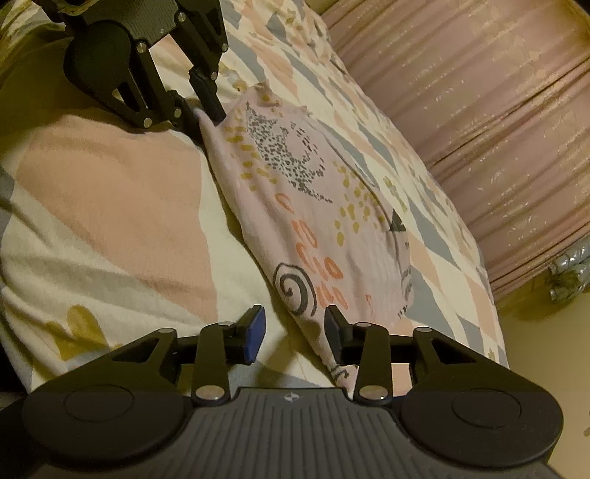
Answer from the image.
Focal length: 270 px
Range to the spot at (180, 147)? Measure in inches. 6.7
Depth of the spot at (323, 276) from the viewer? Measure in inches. 7.4
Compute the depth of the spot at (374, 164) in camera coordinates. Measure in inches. 20.1
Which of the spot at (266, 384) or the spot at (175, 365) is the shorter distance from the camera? spot at (175, 365)
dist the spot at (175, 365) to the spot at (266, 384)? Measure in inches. 2.6
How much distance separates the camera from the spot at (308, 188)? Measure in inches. 9.0
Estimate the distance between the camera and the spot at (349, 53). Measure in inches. 64.3
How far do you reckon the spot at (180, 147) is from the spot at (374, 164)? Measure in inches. 16.9
